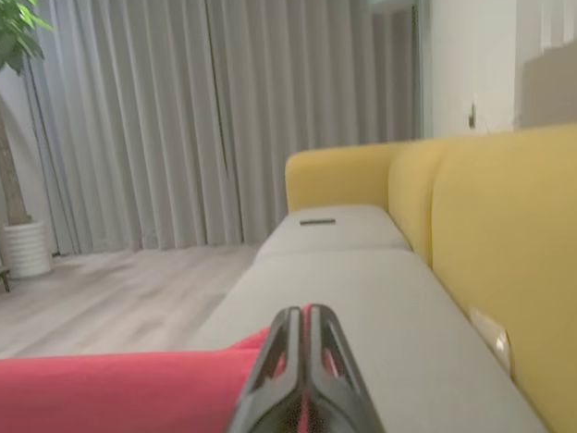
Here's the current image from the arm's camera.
Please verify whether the lens is less than 110 centimetres from the long grey cushioned sofa seat at (429, 377).
Answer: Yes.
Which is the far one, the point at (362, 204) or the point at (282, 151)?
Answer: point at (282, 151)
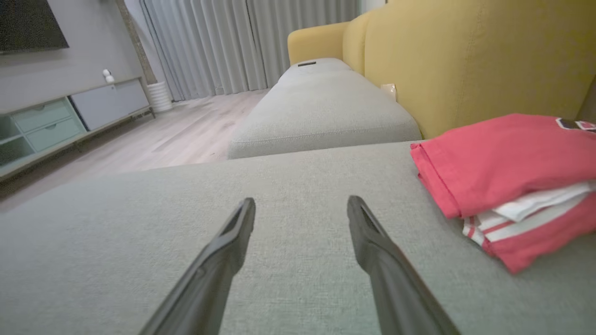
Please verify whether the lens is less than 74 centimetres from the low cabinet at (70, 116).
Answer: No.
Which is the far one, the point at (225, 267) or the point at (189, 69)?
Answer: point at (189, 69)
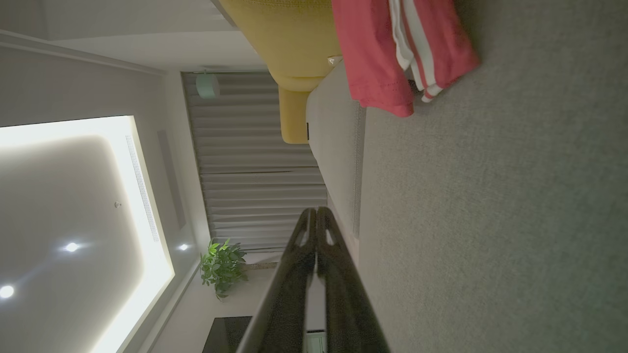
Please verify whether the lens is less than 510 centimetres from the green plant at (221, 264).
Answer: Yes.
Which is the far one, the garment at (373, 54) or the point at (181, 59)?
Answer: point at (181, 59)
